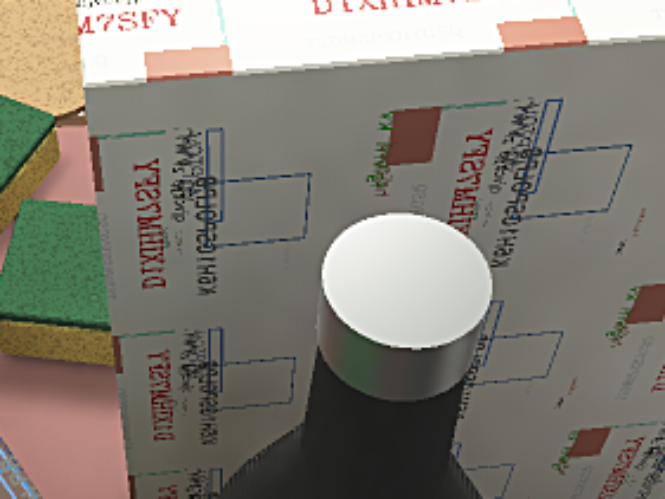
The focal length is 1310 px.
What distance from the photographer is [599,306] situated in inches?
15.62

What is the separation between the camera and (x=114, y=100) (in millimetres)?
296

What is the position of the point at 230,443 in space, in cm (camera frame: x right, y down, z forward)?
(-3.3, 6.3, 42.5)

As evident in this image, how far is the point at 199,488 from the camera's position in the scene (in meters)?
0.45

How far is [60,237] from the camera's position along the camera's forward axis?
574 millimetres

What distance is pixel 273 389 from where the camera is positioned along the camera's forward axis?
1.323ft

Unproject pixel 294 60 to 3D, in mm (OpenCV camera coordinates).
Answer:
(-9, -43, 299)

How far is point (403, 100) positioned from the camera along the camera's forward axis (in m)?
0.31

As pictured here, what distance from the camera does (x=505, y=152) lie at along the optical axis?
334 millimetres

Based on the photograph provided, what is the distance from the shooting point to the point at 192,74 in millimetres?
295

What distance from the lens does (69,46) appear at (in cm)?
69.3

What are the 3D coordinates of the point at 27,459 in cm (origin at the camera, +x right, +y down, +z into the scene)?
(-12.9, 8.9, 54.1)
